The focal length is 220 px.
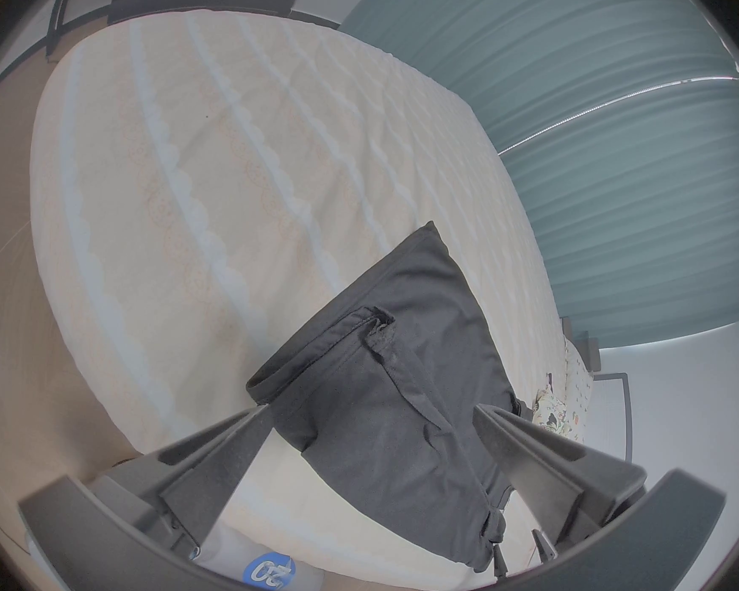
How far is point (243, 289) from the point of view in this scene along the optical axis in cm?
13.4

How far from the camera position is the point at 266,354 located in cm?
13.5

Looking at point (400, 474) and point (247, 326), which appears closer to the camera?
point (247, 326)

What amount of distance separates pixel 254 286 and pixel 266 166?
10.4cm

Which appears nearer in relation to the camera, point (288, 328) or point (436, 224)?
point (288, 328)

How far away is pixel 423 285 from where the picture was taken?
242mm

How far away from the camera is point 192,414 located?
3.85 inches

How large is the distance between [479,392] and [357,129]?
39.4 cm

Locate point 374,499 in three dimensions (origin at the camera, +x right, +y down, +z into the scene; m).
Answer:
(0.004, 0.171, 0.143)

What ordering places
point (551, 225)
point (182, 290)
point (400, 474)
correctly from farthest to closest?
1. point (551, 225)
2. point (400, 474)
3. point (182, 290)

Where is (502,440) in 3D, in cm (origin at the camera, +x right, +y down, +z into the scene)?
(5.0, 5.4, 6.5)

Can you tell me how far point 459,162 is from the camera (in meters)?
0.450

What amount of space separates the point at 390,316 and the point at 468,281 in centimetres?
19.3

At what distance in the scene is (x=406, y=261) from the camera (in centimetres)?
23.2

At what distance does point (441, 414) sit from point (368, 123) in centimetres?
37.6

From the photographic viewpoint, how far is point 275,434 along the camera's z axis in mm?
123

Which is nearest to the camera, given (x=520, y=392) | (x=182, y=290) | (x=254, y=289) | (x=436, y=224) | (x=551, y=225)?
(x=182, y=290)

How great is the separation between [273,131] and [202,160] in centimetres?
7.5

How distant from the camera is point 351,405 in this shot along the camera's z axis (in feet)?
0.499

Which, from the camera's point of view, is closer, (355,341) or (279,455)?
(279,455)

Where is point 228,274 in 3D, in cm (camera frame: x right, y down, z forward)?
(-9.2, -1.4, 13.0)

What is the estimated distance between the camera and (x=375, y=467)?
0.491ft

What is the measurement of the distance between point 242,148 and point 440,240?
0.234 metres
